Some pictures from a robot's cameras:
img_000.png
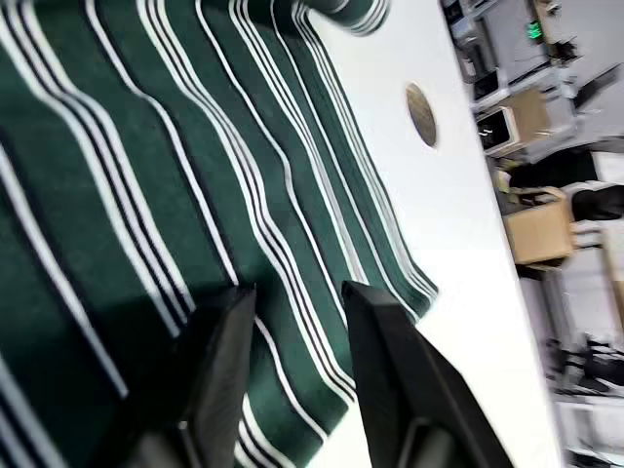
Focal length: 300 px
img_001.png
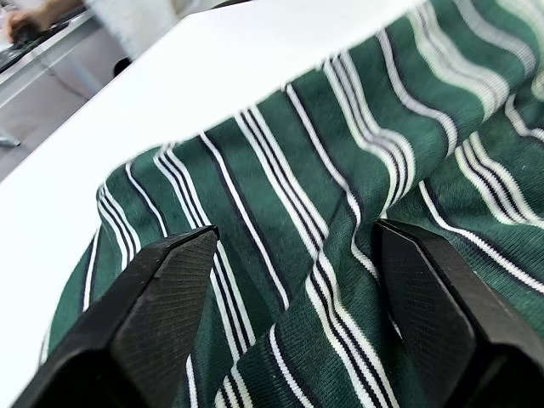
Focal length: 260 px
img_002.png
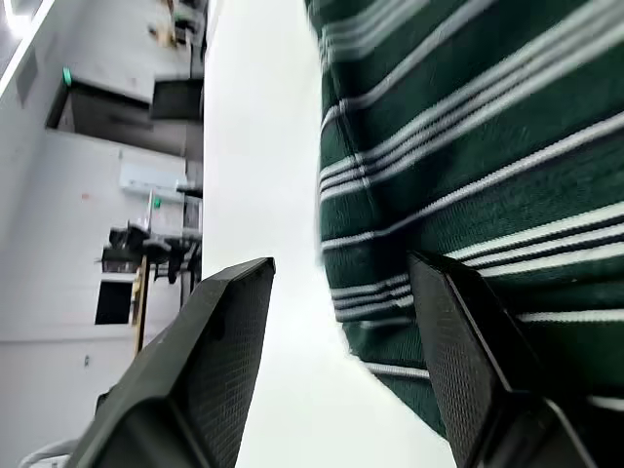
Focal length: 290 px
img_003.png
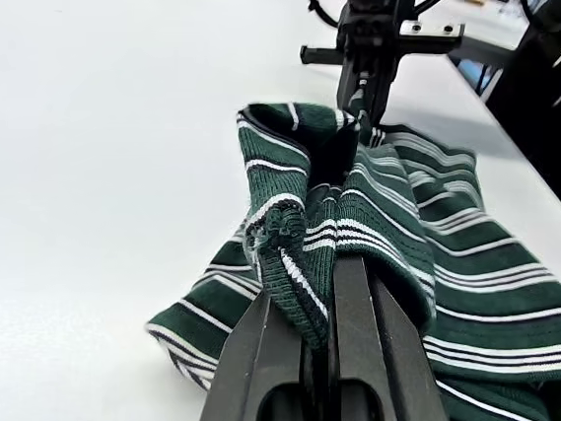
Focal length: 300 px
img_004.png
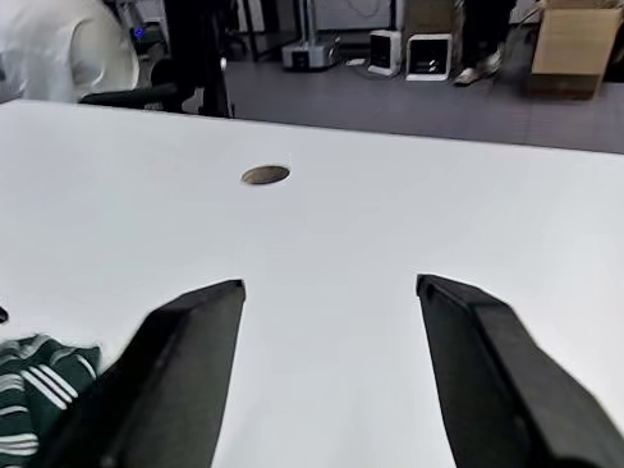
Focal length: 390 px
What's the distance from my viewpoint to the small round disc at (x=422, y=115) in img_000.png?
268mm
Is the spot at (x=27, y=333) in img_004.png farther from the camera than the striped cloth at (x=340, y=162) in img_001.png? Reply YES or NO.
YES
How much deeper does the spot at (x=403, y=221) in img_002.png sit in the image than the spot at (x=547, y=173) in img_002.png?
32mm
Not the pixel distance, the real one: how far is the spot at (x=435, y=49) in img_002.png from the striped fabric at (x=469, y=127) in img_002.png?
30mm
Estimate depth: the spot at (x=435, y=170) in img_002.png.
95mm
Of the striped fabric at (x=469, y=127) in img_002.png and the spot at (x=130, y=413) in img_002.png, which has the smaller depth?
the spot at (x=130, y=413) in img_002.png
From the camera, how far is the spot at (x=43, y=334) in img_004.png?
260mm
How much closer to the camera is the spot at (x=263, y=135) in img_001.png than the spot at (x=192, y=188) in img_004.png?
303mm
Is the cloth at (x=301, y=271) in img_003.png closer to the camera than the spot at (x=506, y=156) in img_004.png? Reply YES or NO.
YES
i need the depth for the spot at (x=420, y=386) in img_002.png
93mm
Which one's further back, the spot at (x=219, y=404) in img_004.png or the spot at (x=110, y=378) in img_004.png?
the spot at (x=219, y=404) in img_004.png
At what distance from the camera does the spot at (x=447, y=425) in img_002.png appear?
70mm
